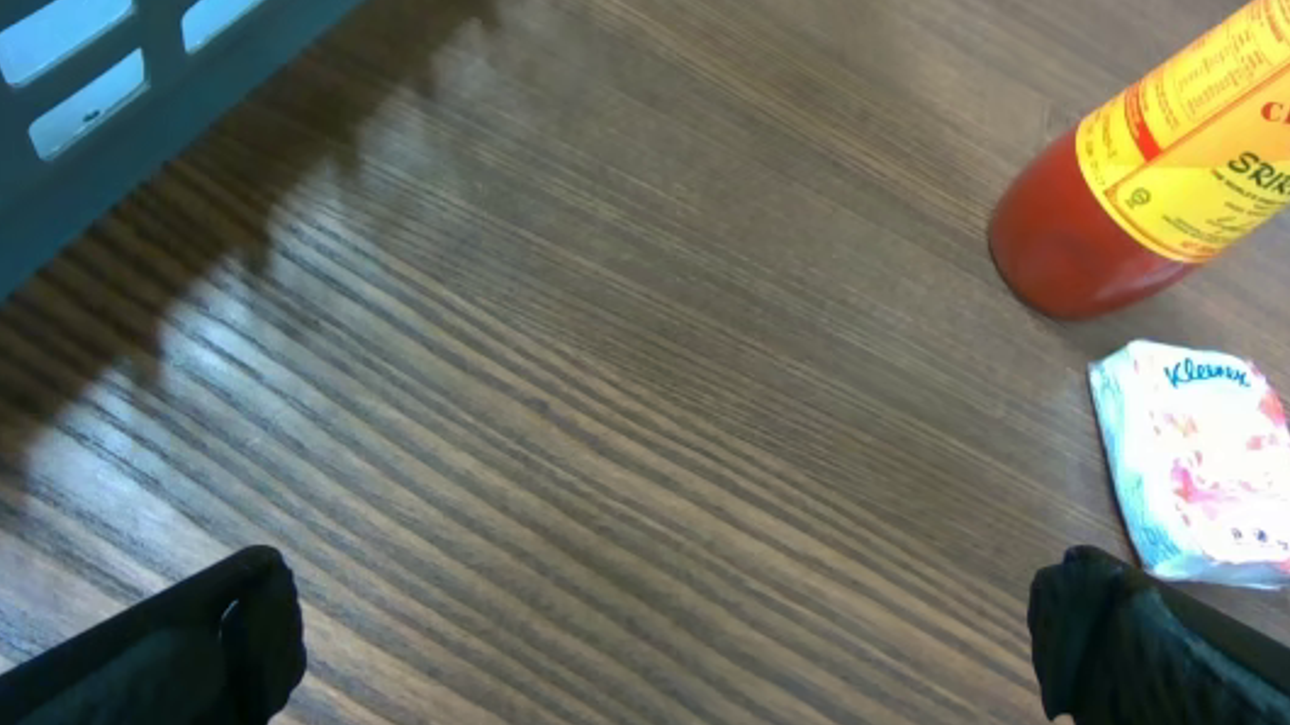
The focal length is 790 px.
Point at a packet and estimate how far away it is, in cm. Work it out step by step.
Pixel: (1215, 490)
Opposite edges: (1167, 345), (1247, 585)
Span in the image = sqrt((1247 - 1167)^2 + (585 - 345)^2) = 253 px
Actual span ≈ 7.6 cm
Distance = focal length * actual span / span in the image = 790 * 7.6 / 253 = 23.7 cm
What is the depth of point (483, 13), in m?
0.263
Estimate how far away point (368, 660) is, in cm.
16.8
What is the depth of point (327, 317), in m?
0.199
